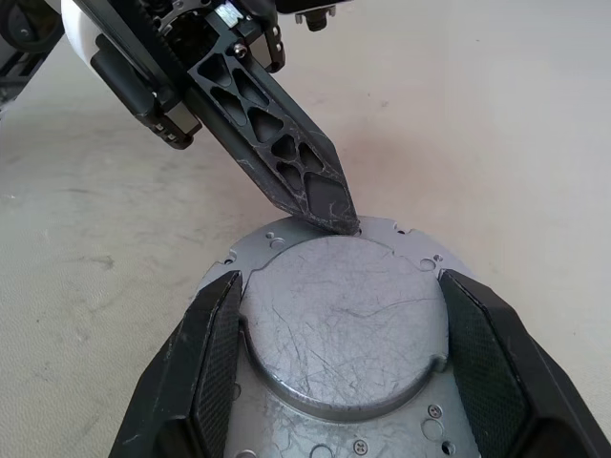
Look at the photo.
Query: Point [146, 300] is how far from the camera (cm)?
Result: The depth is 14.1 centimeters.
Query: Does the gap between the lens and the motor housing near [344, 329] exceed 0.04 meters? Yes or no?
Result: Yes.
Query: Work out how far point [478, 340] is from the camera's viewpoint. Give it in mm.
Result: Close to 80 millimeters.
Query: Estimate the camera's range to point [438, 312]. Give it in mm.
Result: That's 96 millimeters.
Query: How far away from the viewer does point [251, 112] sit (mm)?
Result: About 109 millimeters from the camera.
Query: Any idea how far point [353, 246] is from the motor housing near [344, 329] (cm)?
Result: Somewhere around 2.6 centimeters.
